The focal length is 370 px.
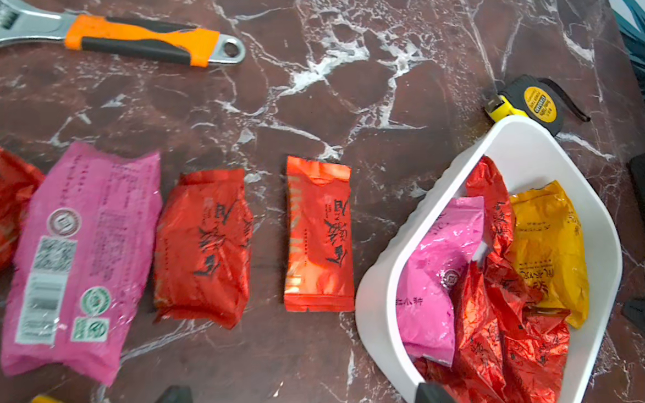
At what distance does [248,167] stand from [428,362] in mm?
186

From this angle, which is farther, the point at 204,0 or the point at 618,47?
the point at 618,47

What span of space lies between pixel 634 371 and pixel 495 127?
0.308m

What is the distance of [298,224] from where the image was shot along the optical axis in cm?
26.9

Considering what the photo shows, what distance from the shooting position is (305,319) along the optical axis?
0.268 metres

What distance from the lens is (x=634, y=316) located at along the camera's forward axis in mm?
266

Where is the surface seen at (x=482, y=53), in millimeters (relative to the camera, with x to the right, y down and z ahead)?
(185, -162, 438)

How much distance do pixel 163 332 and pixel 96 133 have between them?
0.129 m

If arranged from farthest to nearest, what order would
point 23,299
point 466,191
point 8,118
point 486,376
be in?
point 466,191, point 486,376, point 8,118, point 23,299

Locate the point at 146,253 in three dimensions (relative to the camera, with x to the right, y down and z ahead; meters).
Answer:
(-0.104, 0.028, 0.213)

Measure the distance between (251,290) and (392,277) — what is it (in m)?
0.097

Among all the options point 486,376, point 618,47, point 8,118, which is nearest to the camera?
point 8,118

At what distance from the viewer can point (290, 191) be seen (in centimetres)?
27.6

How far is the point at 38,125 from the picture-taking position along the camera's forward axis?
0.727 ft

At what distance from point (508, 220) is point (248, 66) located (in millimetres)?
243

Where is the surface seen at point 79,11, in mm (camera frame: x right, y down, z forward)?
(-173, -126, 249)

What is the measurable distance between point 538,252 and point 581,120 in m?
0.257

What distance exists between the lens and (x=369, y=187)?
1.056 ft

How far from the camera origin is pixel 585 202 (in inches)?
13.69

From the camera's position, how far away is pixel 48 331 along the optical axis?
0.179 m

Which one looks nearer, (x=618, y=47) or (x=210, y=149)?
(x=210, y=149)

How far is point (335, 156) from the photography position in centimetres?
31.5

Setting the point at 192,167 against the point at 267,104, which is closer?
the point at 192,167
